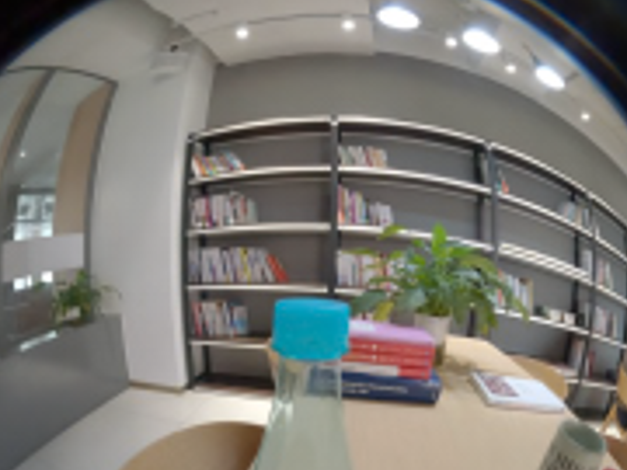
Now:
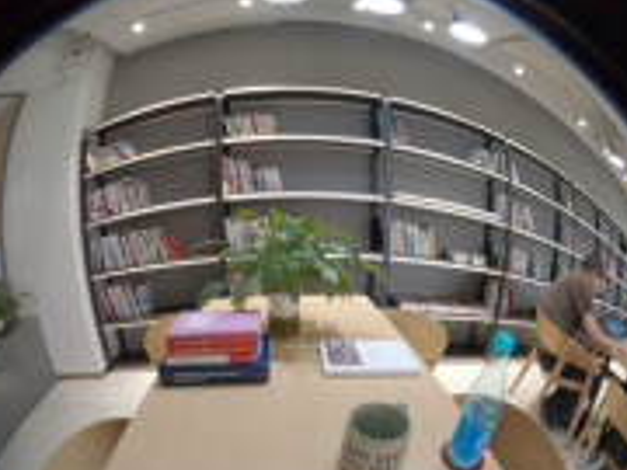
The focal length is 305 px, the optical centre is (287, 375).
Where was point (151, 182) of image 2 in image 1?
[259, 200]
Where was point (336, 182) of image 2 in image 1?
[444, 227]
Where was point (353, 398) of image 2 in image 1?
[522, 427]
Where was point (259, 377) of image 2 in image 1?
[429, 397]
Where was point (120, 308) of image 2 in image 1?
[212, 325]
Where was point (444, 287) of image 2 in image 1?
[537, 345]
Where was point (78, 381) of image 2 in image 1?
[152, 392]
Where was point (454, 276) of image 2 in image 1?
[548, 334]
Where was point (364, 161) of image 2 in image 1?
[469, 208]
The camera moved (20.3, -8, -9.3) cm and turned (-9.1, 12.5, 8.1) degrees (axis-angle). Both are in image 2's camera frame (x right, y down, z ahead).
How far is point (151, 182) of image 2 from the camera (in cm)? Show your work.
Same point in image 1: (259, 200)
Lens distortion: too large to triangulate
Depth by eye ≈ 177.0 cm
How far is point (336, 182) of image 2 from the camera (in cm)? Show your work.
Same point in image 1: (444, 227)
Lens distortion: too large to triangulate
Depth by eye ≈ 184.7 cm
